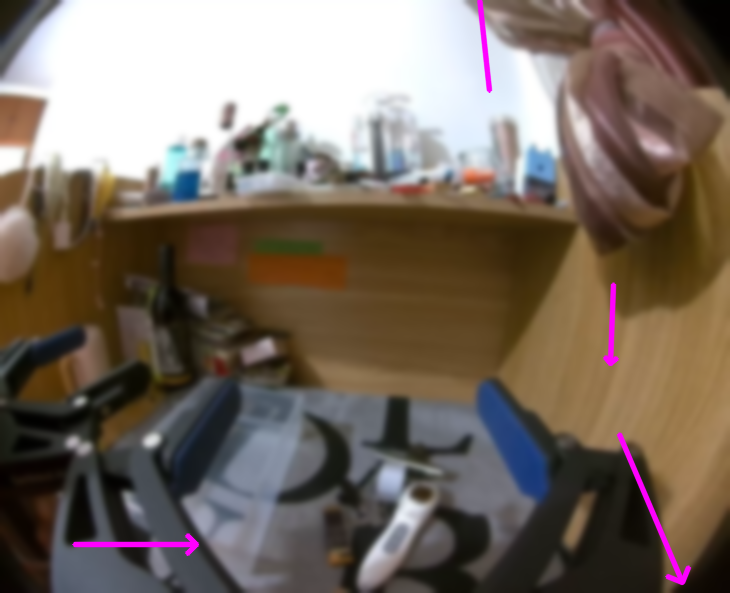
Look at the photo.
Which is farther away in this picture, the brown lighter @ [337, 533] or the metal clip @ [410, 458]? metal clip
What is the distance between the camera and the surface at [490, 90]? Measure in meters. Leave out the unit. 0.416
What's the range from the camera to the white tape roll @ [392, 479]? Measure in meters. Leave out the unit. 0.288
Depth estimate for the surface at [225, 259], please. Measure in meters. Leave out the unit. 0.558
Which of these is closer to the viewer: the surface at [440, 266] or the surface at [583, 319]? surface at [583, 319]
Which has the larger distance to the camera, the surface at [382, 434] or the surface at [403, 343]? surface at [403, 343]
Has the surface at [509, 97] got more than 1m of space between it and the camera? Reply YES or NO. NO
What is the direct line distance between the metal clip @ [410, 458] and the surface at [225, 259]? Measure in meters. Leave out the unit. 0.521
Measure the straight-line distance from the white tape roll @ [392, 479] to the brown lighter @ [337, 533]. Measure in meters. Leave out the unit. 0.098
